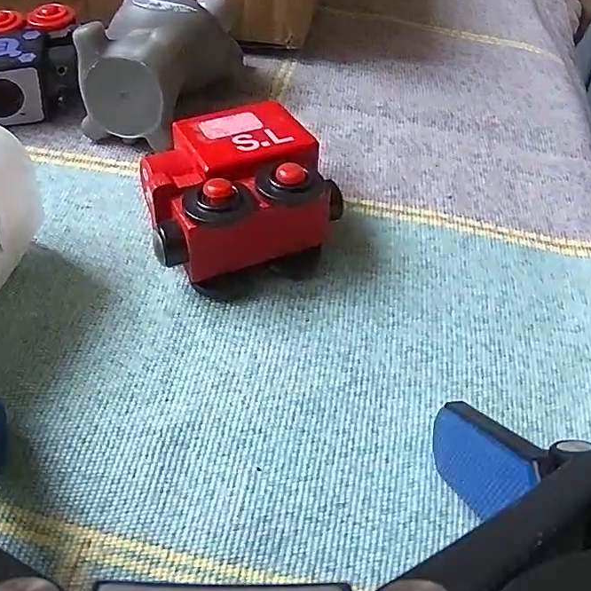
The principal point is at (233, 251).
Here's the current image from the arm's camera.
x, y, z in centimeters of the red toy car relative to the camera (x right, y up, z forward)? 0.4, 1.4, 17.2
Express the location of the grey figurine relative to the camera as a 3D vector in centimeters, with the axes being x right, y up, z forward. -1.7, 6.7, 20.8
